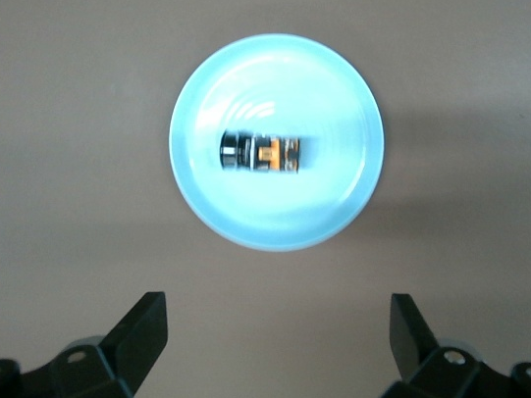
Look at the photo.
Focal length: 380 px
Query: Would the orange switch @ (265, 152) be to the left of the fingers in this picture? Reply YES or NO.
Result: YES.
Query: Should the gripper move down or up in the image if it needs to close in on the orange switch @ (265, 152)?
Result: Up.
Query: Is the light blue plate @ (280, 225) offset from the gripper's forward axis by more than 3 centimetres? Reply YES or NO.
Result: NO.
